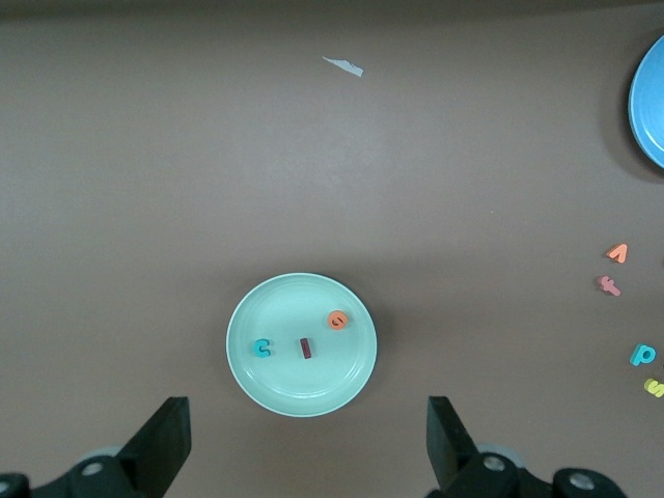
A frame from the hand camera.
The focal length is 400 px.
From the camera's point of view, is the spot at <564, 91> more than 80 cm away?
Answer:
no
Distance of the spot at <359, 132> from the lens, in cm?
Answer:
51.8 cm
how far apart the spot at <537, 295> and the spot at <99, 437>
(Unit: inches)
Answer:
25.5 in
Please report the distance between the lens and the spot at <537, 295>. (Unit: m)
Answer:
0.543 m
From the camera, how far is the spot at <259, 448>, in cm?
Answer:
57.1 cm
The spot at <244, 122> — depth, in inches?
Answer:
20.3 in
